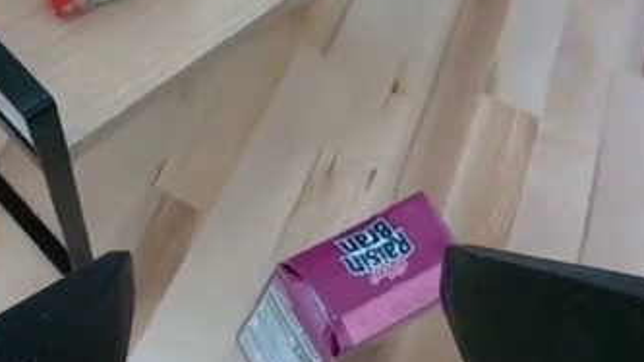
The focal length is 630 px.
Input: I'm trying to figure out how much farther back point column 602, row 242 is than point column 89, row 215. Any idea? [inches]
Output: 3.2
Input: depth from camera for point column 28, row 281
[inches]
Output: 13.0
Input: What is the true 3D distance from point column 352, row 99 to point column 28, row 281? [inches]
Output: 9.6
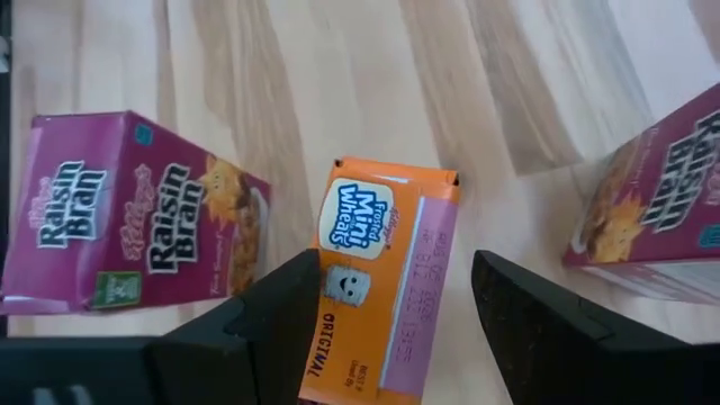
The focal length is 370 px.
Input: I'm trying to figure out how much farther back point column 671, row 42 is than point column 64, row 311. Any idea? [inches]
Output: 4.4
Input: depth from camera for point column 587, row 314
[inches]
Output: 2.6
Input: What is the true 3D distance from point column 574, row 115 to point column 555, row 45? [inches]
Output: 2.0
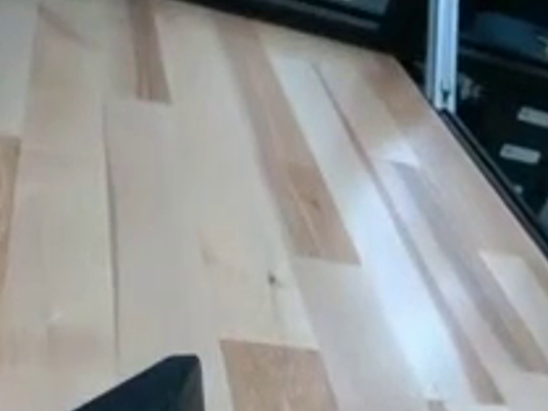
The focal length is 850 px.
Input: I'm trying to figure out how much farther back point column 323, row 202 is than point column 48, row 378. Any idea? [inches]
Output: 7.9
Input: depth from camera for point column 203, row 318
[inches]
Output: 14.9
Input: What is the true 3D distance from point column 203, row 318 to point column 308, row 158? [inches]
Output: 8.4
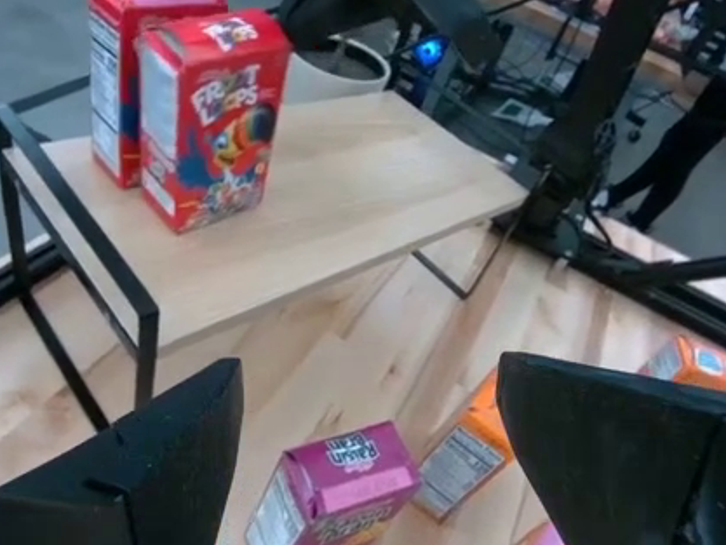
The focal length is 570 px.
Input: depth from camera for point column 49, row 472
[inches]
Output: 2.4
Input: What is the true 3D distance from point column 49, row 472 to point column 510, row 262? [inches]
Output: 28.8
